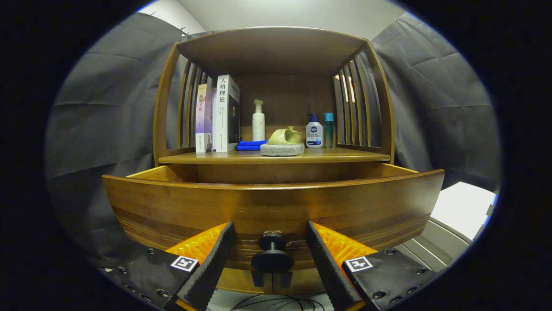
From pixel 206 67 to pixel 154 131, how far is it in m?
0.36

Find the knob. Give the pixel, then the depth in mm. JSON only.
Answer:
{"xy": [272, 255], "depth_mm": 99}

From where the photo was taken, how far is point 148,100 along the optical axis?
643 millimetres

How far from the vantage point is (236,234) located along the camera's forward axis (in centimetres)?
13.8

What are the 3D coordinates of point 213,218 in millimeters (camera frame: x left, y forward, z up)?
(62, 136, -72)

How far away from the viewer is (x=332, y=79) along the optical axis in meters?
0.59

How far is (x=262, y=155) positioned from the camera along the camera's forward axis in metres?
0.32

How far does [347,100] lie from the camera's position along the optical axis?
20.05 inches

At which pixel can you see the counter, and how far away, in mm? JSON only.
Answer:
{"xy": [270, 156], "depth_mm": 298}

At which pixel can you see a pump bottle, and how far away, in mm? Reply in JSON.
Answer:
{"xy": [258, 120], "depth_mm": 527}

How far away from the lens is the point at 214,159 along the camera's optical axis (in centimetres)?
28.9

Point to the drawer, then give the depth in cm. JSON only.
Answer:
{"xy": [270, 209], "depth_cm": 13.6}

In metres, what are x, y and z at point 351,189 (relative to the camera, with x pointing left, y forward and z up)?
(-0.074, 0.136, -0.037)

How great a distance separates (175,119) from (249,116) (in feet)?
1.64

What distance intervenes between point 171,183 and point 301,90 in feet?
2.08

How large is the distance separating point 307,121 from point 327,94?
173mm

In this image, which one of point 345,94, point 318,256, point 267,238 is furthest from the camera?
point 345,94

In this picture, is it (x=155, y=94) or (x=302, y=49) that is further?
(x=155, y=94)

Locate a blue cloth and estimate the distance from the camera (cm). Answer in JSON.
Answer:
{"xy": [250, 143], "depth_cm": 47.3}

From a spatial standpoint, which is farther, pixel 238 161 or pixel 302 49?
pixel 302 49

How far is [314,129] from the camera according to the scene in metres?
0.53

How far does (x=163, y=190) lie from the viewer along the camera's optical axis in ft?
0.43
